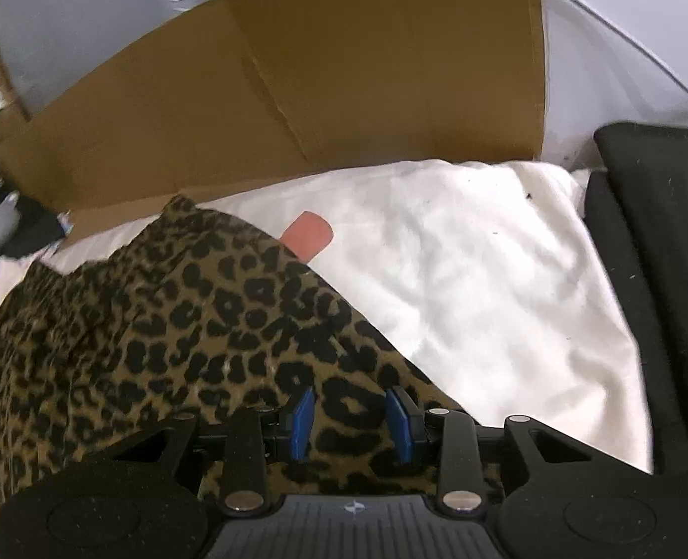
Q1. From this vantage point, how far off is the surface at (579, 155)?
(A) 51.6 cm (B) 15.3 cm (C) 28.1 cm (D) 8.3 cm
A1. C

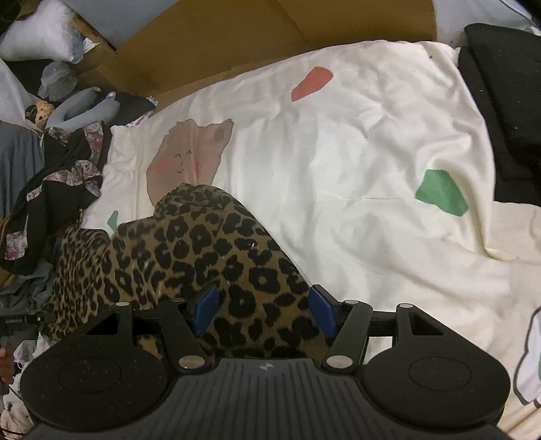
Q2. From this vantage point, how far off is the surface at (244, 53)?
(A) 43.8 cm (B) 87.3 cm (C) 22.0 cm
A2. A

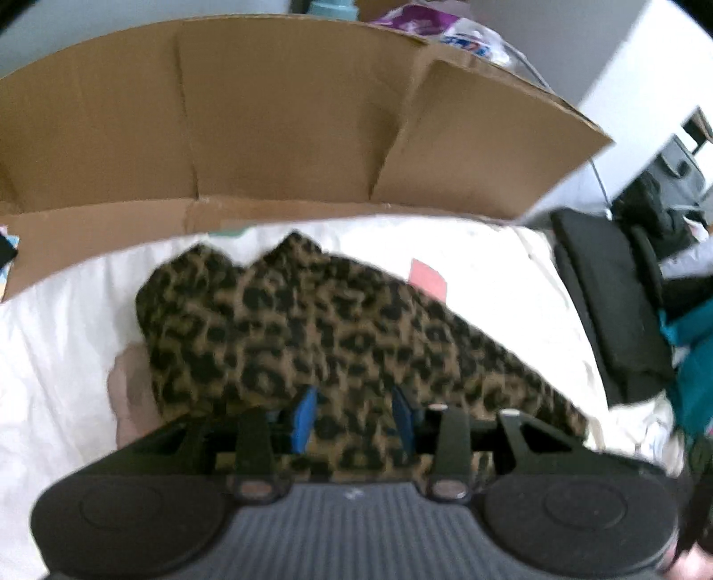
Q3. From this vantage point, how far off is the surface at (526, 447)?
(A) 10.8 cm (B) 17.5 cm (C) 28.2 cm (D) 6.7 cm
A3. D

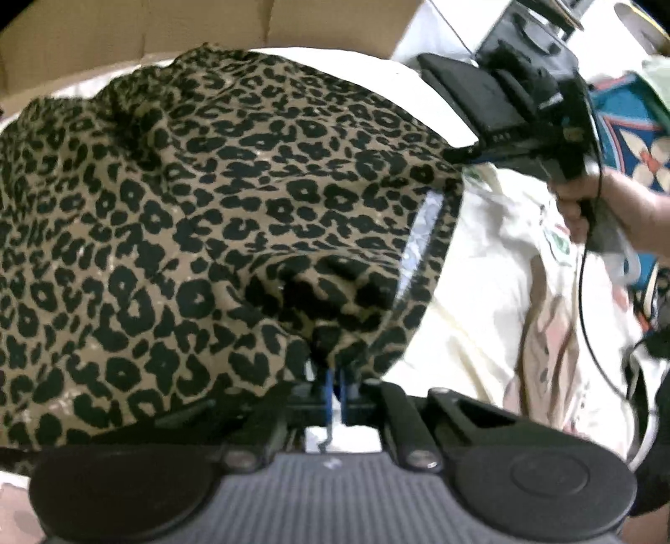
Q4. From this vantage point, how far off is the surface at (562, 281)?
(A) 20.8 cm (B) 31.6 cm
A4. B

